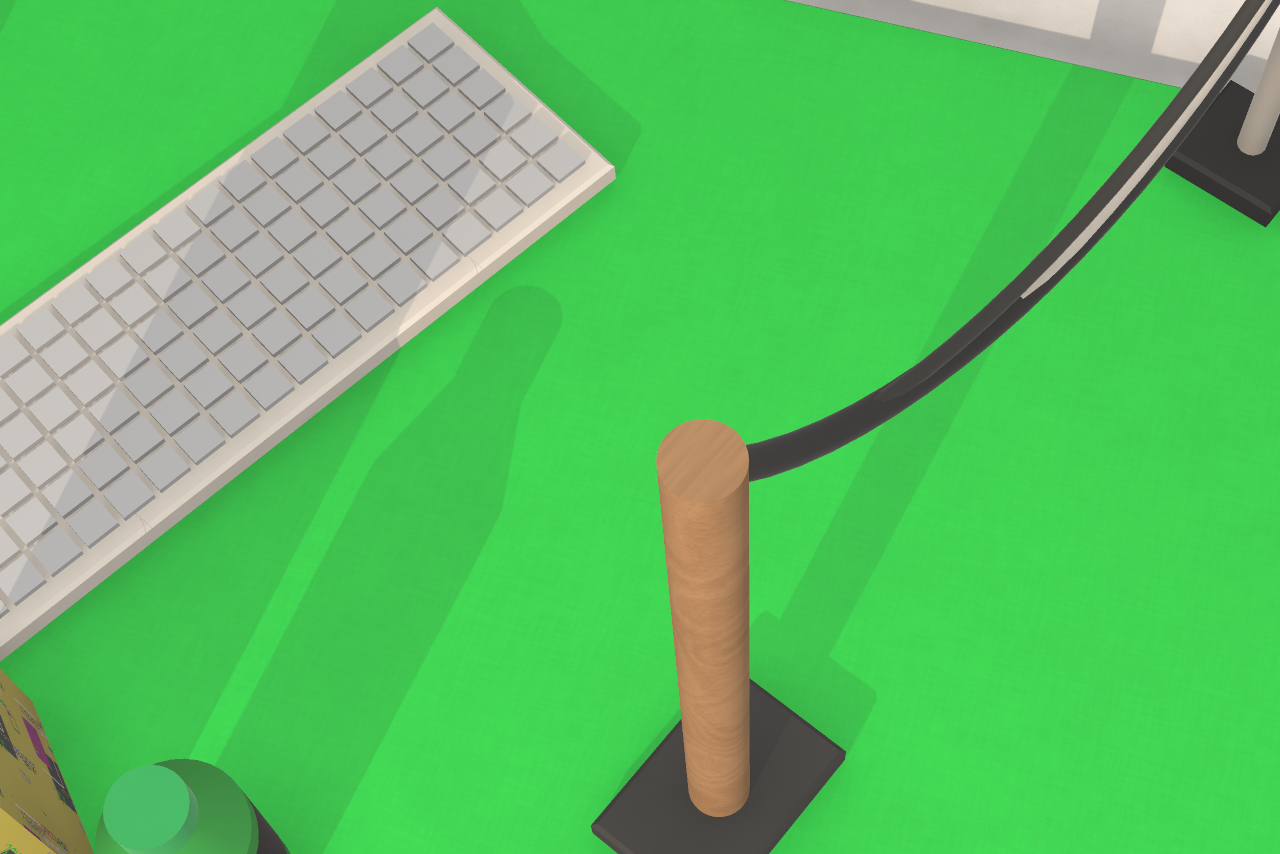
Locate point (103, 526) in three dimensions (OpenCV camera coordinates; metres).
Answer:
(-0.228, 0.042, 0.849)

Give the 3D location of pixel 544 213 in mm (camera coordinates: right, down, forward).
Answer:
(-44, -98, 912)

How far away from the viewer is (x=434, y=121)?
3.080 feet

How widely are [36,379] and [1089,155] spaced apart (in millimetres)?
490

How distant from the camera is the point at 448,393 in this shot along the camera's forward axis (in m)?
0.889

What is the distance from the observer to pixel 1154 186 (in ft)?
3.015

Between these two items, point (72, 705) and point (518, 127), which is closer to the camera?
point (72, 705)

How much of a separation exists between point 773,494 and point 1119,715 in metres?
0.170

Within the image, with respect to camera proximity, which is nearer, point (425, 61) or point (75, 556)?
point (75, 556)

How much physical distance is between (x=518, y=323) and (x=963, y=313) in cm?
20.0

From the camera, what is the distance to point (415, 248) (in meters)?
0.907

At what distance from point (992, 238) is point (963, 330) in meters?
0.247

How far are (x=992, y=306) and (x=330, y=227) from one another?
0.349 metres

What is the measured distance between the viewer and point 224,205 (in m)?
0.920

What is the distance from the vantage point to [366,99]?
943 millimetres

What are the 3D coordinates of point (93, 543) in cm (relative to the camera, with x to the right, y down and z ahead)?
(-23.2, 4.9, 84.7)

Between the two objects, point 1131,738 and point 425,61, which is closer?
point 1131,738

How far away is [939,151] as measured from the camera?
934 millimetres

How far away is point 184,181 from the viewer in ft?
3.108

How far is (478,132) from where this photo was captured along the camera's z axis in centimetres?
93.1

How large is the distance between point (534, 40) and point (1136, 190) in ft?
1.131
